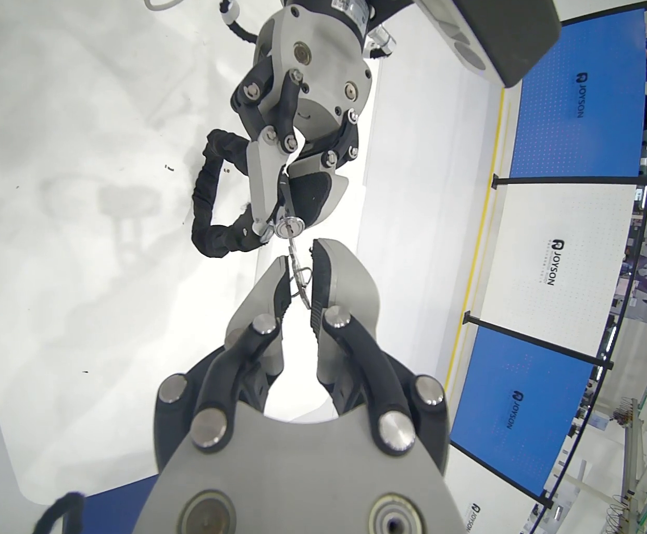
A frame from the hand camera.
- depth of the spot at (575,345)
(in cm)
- 222.1 cm
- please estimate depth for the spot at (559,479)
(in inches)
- 87.9 in
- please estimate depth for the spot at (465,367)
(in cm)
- 291.5 cm
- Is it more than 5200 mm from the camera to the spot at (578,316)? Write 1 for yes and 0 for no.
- 0
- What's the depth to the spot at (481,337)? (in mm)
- 2802 mm
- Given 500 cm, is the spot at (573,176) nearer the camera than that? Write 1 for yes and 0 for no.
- 1
